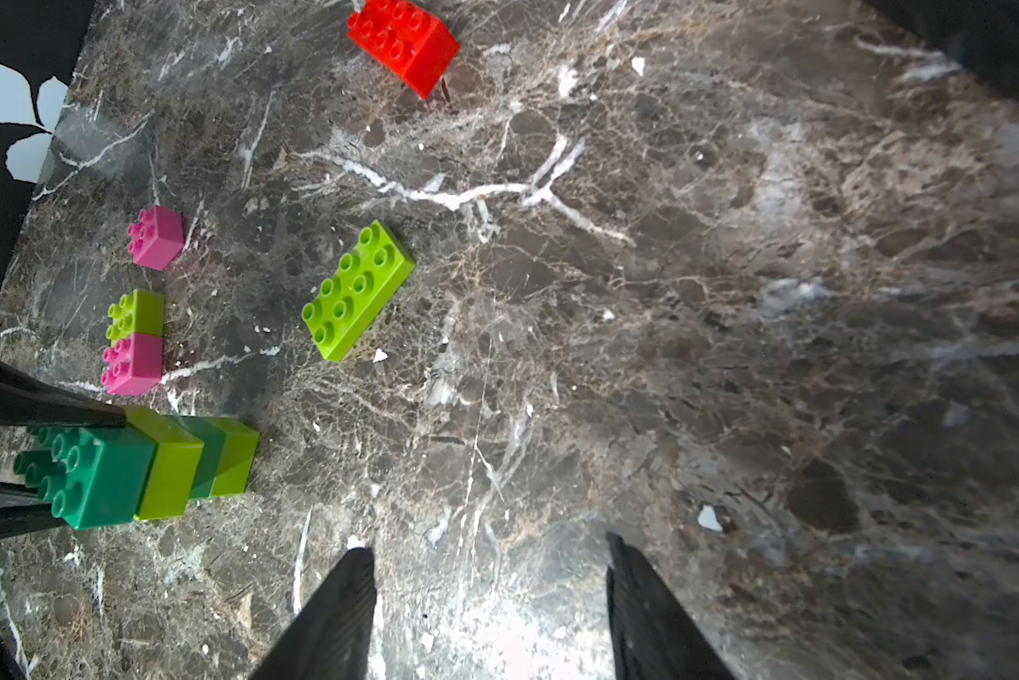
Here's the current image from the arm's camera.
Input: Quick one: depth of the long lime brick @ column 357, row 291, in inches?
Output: 8.8 in.
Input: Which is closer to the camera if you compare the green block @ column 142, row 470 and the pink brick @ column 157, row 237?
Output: The green block is nearer.
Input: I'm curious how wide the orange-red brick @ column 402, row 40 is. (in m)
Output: Around 0.033 m across.
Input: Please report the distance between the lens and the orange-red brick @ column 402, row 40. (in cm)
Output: Estimated at 23.5 cm.
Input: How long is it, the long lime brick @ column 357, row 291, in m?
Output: I'd put the long lime brick @ column 357, row 291 at 0.063 m.
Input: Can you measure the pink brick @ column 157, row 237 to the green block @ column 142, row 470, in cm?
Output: Best guess: 20.0 cm.
